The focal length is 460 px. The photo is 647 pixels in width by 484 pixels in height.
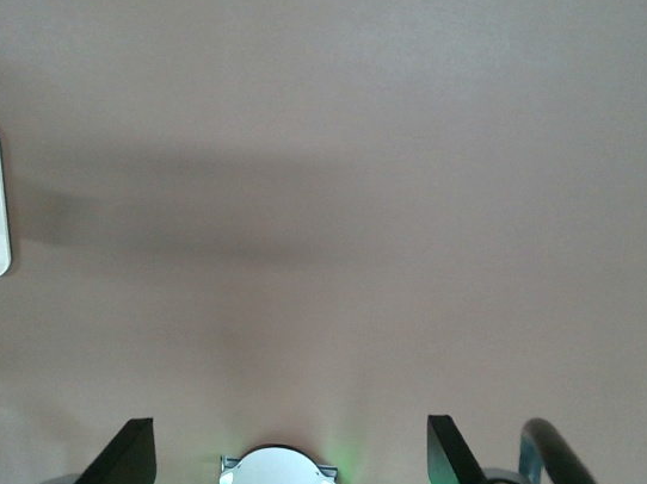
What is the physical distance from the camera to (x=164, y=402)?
2.297 feet

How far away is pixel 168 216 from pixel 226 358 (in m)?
0.22

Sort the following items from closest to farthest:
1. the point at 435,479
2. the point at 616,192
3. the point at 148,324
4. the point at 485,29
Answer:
the point at 435,479 < the point at 485,29 < the point at 616,192 < the point at 148,324

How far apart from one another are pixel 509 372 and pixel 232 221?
44.3 centimetres

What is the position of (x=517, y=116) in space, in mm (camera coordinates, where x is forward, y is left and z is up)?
(547, -228, 148)

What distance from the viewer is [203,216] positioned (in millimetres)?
605

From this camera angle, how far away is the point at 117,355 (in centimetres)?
67.8

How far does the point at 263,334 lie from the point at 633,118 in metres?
0.54

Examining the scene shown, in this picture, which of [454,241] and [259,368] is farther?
[259,368]

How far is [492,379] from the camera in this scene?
65.8 cm

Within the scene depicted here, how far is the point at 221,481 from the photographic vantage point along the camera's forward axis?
0.72 metres

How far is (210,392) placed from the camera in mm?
690

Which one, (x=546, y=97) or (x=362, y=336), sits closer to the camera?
(x=546, y=97)

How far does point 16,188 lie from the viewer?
1.987 feet

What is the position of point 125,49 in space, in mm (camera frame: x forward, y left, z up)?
(546, 233, 227)

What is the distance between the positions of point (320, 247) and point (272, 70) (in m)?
0.22

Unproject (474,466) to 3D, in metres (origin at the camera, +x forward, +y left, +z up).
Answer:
(0.115, -0.038, -0.057)

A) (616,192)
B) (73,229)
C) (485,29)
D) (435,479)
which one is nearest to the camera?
(435,479)

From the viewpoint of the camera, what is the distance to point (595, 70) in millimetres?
528

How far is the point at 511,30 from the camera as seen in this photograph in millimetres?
519

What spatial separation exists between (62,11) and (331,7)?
311 mm

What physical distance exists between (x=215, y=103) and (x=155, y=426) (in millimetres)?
502

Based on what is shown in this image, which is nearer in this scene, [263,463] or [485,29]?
[485,29]
